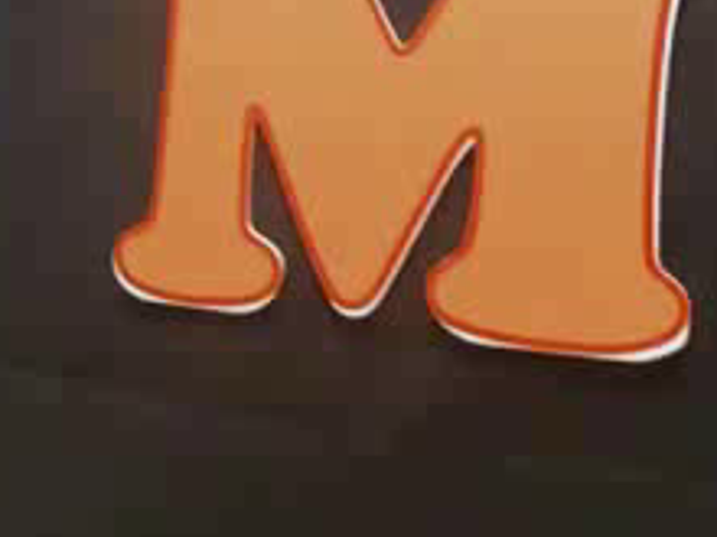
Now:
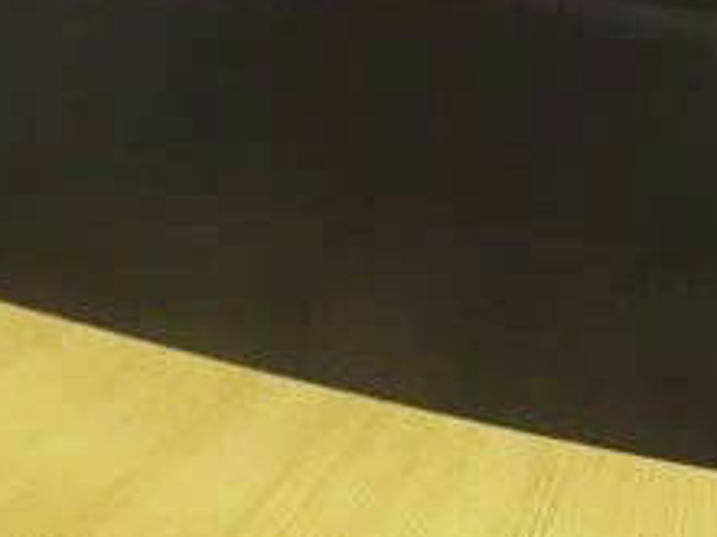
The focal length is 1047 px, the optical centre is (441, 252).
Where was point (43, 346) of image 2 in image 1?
out of view
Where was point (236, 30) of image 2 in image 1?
[246, 473]
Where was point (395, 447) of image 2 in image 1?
out of view
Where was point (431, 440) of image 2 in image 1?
out of view
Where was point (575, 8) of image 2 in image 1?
[538, 462]
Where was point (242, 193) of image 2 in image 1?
out of view
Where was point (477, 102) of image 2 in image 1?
out of view
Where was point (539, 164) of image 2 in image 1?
out of view
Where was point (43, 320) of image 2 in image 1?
out of view
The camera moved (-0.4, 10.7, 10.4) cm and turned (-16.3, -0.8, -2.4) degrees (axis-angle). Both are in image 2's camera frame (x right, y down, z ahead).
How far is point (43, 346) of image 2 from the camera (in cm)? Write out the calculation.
Match in image 1: out of view, so can't triangulate
Depth ≈ 66.5 cm
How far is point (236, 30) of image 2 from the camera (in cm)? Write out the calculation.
Match in image 1: (246, 473)
Lens distortion: too large to triangulate
Depth ≈ 56.3 cm
